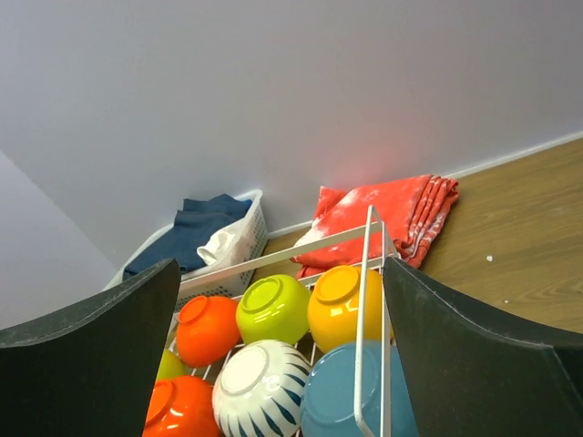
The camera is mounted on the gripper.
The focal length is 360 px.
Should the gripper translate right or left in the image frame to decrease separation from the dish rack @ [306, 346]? right
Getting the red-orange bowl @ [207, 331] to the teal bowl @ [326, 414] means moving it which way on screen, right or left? right
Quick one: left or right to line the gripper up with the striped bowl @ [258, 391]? left
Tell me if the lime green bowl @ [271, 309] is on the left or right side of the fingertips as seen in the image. left
